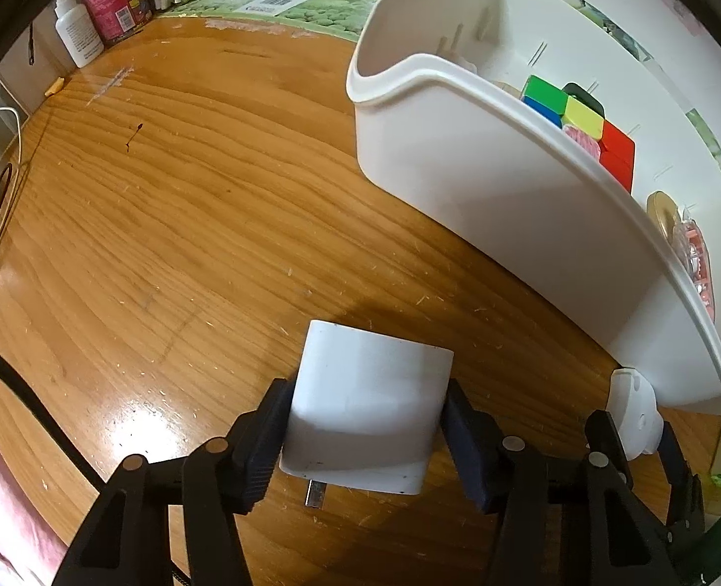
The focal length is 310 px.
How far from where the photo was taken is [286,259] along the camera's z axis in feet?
0.44

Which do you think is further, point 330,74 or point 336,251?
point 330,74

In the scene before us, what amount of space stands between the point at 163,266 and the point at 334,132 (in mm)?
115

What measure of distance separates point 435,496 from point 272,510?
0.08 m

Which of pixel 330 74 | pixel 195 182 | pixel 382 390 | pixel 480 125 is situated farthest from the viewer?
pixel 330 74

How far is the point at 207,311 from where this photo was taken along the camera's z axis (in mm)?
125

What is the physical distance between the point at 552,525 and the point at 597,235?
16.9 centimetres

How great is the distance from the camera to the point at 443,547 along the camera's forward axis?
0.11m

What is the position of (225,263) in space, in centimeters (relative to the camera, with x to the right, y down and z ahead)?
(-6.2, -1.4, 13.0)

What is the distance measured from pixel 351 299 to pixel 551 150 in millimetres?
98

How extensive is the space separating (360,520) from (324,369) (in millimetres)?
81

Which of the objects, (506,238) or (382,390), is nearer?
(382,390)

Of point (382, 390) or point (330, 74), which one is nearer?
point (382, 390)

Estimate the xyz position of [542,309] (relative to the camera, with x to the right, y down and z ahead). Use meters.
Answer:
(0.097, 0.008, 0.142)

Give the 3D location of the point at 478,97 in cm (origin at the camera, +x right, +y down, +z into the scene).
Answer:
(3.0, -5.1, 6.3)

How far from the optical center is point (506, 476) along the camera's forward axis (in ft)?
0.20

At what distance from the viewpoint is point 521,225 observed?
0.10 meters

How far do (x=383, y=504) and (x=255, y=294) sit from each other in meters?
0.11

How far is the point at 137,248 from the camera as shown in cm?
12.7

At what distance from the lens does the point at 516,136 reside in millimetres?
68

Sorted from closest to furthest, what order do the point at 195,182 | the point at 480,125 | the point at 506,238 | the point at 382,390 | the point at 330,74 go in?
the point at 480,125 → the point at 382,390 → the point at 506,238 → the point at 195,182 → the point at 330,74

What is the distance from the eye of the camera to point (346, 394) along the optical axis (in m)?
0.09

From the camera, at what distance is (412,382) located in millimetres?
96
